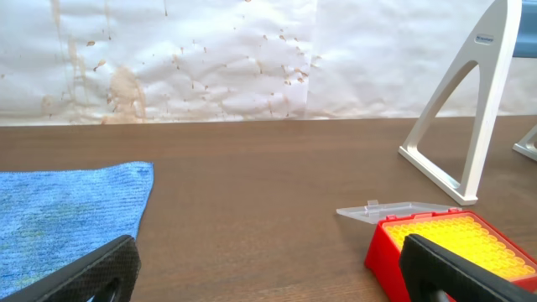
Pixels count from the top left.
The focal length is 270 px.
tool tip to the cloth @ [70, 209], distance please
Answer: My estimate: 34.4 centimeters.
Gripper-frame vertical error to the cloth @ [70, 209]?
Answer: The gripper's vertical error to the cloth @ [70, 209], expressed in its own frame, is 14.0 centimeters down.
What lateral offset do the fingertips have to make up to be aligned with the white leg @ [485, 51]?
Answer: Roughly 27.7 centimeters to the right for the white leg @ [485, 51].
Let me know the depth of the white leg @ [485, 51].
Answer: Roughly 36.2 centimeters from the viewpoint.
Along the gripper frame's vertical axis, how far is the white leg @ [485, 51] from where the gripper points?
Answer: The TCP, moving up or down in the gripper's own frame to center on the white leg @ [485, 51], needs to go 3.3 centimeters up.
